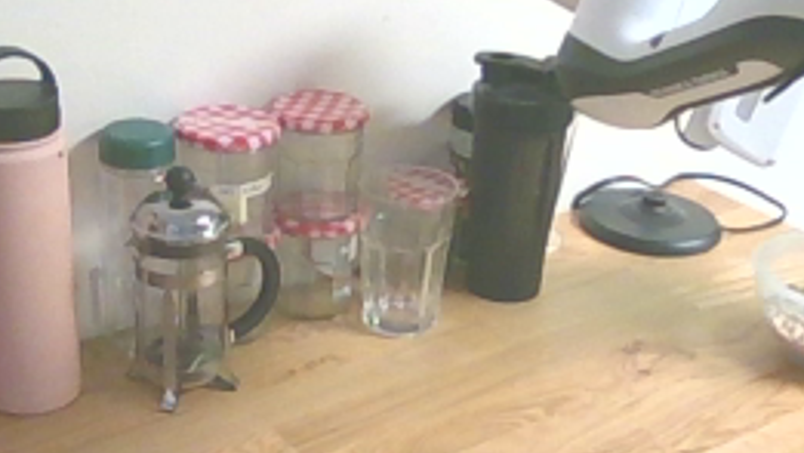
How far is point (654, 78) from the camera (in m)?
0.76
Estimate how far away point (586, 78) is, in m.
0.83
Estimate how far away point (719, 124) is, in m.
0.97
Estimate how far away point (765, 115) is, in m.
0.97
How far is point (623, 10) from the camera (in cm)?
82.5
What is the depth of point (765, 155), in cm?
98.5
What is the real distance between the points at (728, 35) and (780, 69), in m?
0.04
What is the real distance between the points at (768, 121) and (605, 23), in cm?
22.0
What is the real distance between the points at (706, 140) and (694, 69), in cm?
28.3
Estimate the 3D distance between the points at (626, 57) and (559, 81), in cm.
7.5
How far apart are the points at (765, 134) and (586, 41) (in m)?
0.23
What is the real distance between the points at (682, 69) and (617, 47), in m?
0.09
